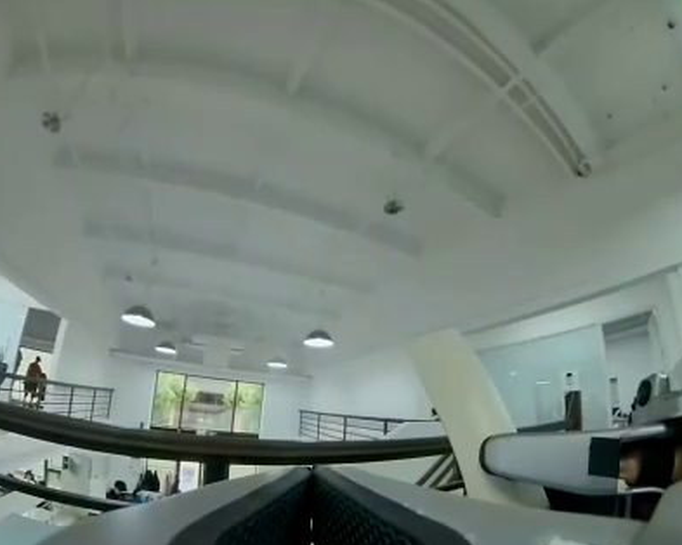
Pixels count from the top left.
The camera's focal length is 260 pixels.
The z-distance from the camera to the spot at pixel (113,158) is 2.74 m.
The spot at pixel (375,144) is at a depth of 2.83 m.
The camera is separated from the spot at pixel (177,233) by 4.05 m.
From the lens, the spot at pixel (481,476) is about 0.13 m away.
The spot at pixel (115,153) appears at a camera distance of 2.68 m.
